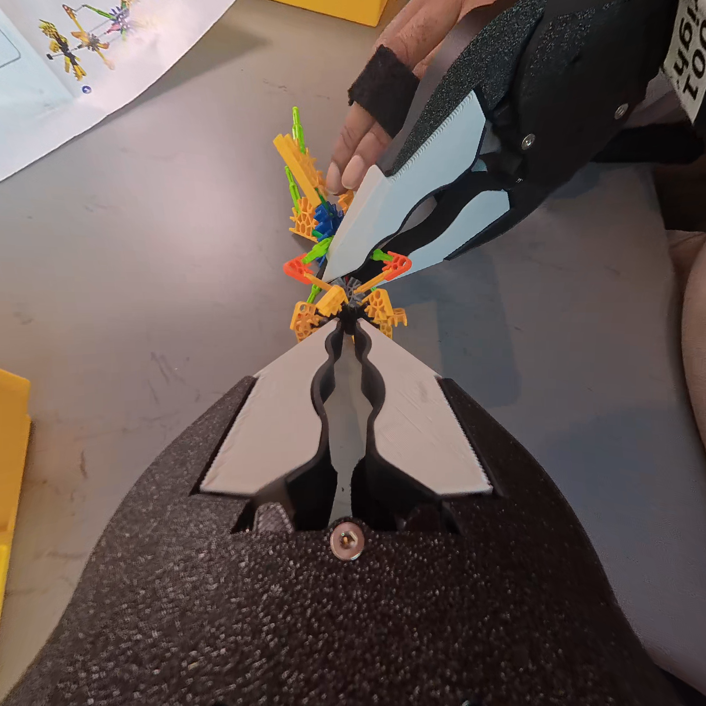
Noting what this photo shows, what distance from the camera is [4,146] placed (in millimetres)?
212

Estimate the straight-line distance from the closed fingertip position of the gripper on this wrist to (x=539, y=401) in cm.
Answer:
12.7

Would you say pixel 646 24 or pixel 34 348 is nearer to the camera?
pixel 646 24

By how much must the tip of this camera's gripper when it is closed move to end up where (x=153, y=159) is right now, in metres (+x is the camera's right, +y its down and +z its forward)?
(-0.152, -0.133, 0.073)

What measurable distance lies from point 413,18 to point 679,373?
259 mm

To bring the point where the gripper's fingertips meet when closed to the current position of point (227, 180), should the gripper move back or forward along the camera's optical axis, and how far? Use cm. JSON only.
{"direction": "forward", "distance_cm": 7.3}

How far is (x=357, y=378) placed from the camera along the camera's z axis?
0.178 metres

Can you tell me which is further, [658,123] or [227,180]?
[658,123]

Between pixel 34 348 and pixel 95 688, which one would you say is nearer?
pixel 95 688

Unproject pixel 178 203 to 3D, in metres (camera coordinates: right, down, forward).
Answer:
(-0.126, -0.107, 0.213)

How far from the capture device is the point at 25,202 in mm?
200

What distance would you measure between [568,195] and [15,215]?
41.5cm

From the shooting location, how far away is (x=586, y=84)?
0.113 m

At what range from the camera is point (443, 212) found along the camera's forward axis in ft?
0.505

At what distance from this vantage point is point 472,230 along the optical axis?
6.20 inches

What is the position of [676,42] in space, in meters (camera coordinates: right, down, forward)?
(0.113, -0.109, 0.104)

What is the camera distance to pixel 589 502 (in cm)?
16.3

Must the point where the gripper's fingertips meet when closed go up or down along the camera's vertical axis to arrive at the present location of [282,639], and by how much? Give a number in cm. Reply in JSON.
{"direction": "down", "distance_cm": 5.4}

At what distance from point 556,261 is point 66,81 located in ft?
1.340

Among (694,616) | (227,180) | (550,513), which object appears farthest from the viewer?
(227,180)

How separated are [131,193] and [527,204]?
10.20 inches

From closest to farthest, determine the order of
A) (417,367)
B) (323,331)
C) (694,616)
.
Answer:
(417,367), (323,331), (694,616)

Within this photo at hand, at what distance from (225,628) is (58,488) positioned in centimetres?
16.1

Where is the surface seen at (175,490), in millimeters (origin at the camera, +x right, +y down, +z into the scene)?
(-38, 30, 64)

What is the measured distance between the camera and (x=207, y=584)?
0.047 m

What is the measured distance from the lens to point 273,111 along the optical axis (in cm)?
25.9

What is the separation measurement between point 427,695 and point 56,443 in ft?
0.640
